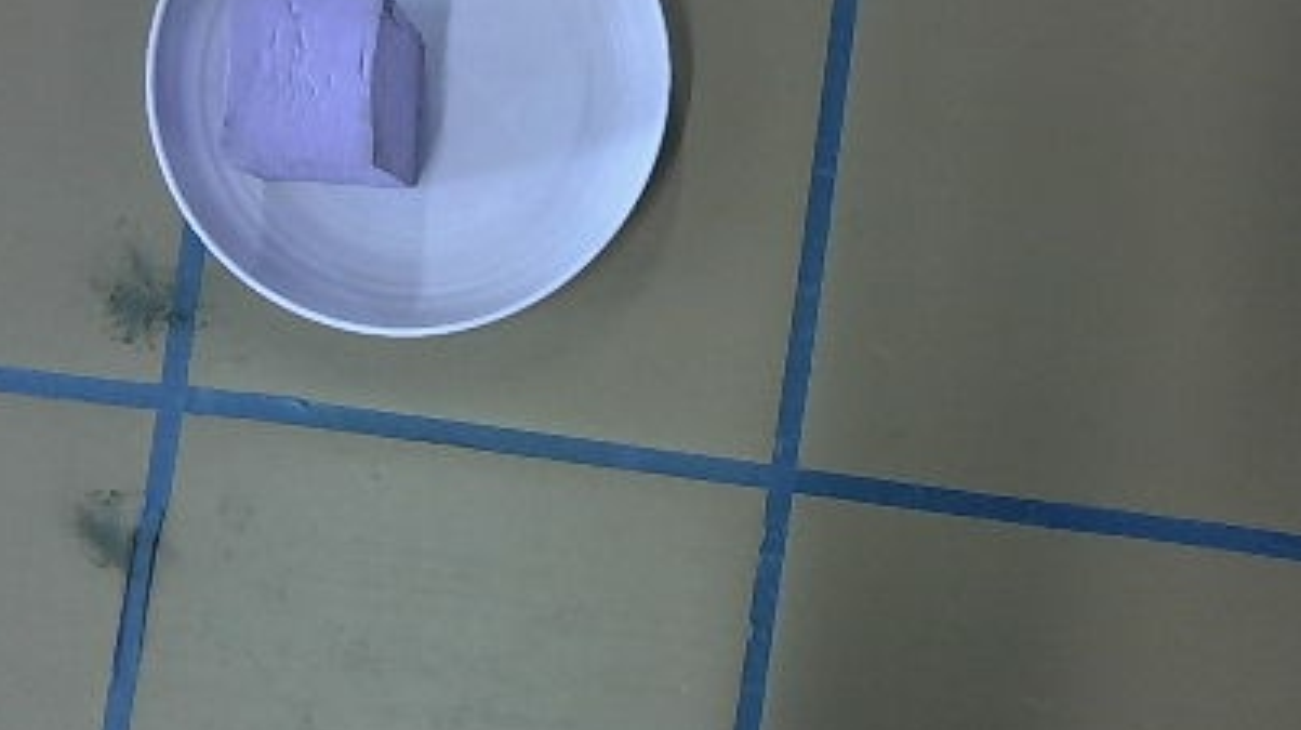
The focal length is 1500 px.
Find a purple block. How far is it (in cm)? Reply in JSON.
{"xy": [329, 63], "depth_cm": 53.3}
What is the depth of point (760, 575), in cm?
58.6
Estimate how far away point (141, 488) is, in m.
0.585
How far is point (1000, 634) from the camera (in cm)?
58.6
